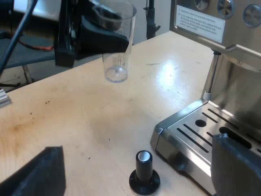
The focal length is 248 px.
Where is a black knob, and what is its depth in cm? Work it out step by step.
Location: (143, 173)
Opposite edges: (132, 172), (157, 172)
Span in the image = 157 - 132 = 25 px
True span ≈ 4.0 cm
Depth = focal length · true span / span in the image = 248 · 4.0 / 25 = 39.7 cm
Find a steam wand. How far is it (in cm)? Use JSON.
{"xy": [211, 77], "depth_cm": 41.9}
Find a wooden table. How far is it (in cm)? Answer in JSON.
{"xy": [81, 114], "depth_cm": 54.4}
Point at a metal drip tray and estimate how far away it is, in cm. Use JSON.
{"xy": [192, 133], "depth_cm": 41.5}
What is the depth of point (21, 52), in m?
1.33
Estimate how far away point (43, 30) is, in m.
0.30
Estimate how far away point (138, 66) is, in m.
0.69
